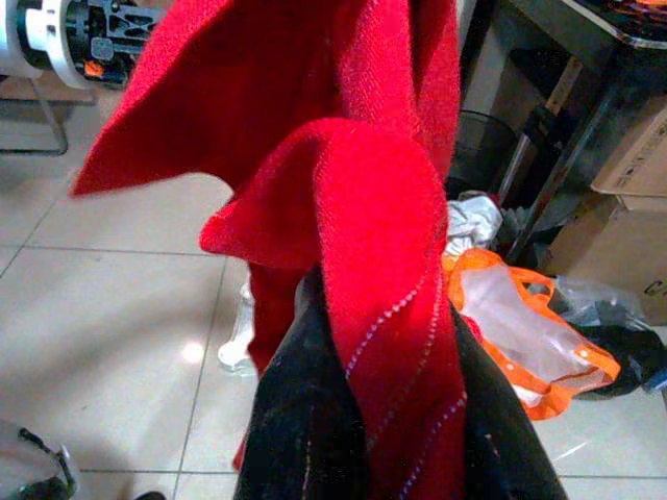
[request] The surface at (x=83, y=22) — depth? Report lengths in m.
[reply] 0.292 m
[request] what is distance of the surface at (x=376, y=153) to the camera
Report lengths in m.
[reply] 0.060 m
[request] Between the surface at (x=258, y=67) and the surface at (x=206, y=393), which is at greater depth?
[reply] the surface at (x=206, y=393)
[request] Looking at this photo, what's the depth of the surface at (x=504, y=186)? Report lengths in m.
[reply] 1.112 m
